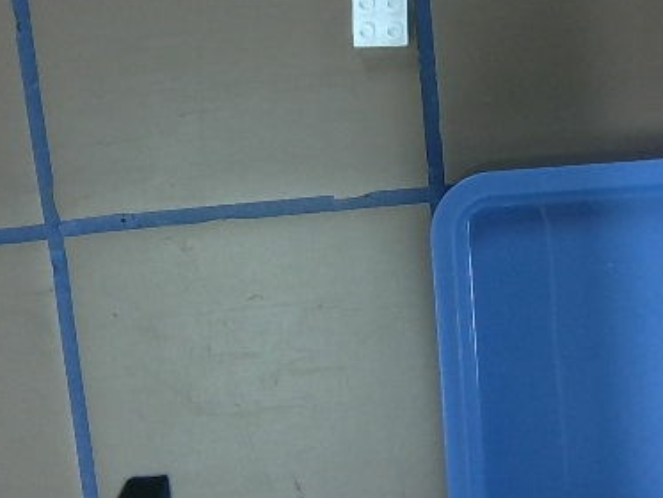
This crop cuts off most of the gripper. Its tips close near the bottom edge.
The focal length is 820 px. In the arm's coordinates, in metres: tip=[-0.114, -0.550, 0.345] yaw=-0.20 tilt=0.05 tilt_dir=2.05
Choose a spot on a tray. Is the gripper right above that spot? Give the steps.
Tray: at (651, 315)
Going straight down, the gripper lands at: (394, 242)
Gap right in the image ≈ 0.157 m
Gap up in the image ≈ -0.049 m
Image right, in the arm's axes = (cos(yaw), sin(yaw)) = (cos(-0.20), sin(-0.20)) = (0.980, -0.199)
Image up, in the arm's axes = (-sin(yaw), cos(yaw)) = (0.199, 0.980)
Move = gap right × image right + gap up × image up = 0.157 × (0.980, -0.199) + (-0.049) × (0.199, 0.980) = (0.144, -0.079) m
Target = tip + move = (-0.114, -0.550) + (0.144, -0.079) = (0.030, -0.629) m
Distance to move = √(0.144² + (-0.079)²) = 0.164 m
Lined up (within 0.02 m)? 0.164 ≥ 0.02, so no
